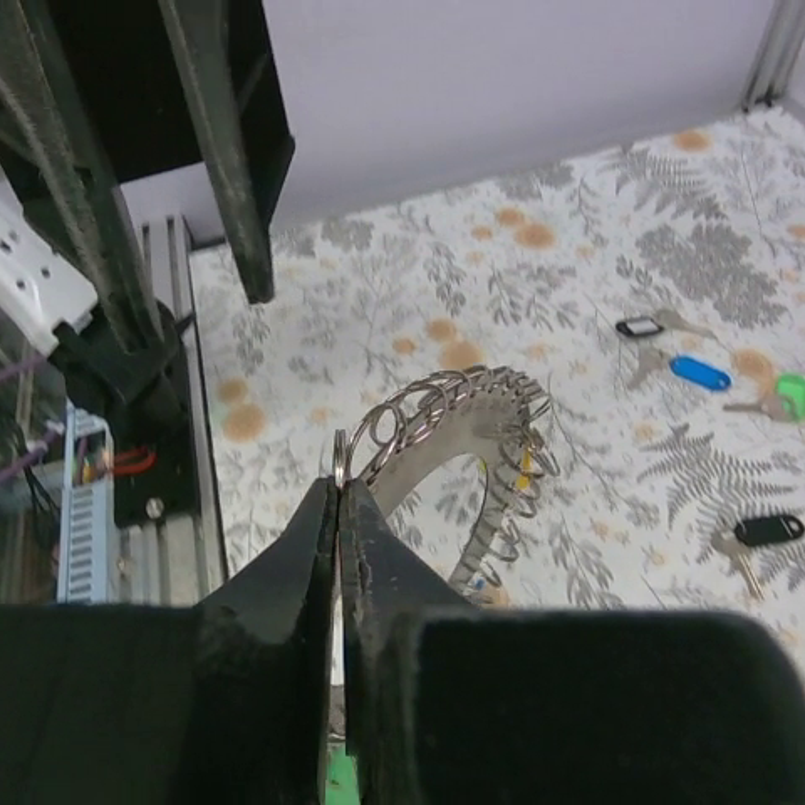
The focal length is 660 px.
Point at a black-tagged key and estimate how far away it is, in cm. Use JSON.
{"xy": [777, 529], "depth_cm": 45.8}
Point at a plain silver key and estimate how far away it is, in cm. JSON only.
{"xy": [777, 406], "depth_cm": 51.9}
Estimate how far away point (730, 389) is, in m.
0.54
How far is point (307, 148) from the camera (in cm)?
74.7
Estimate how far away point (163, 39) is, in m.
0.16
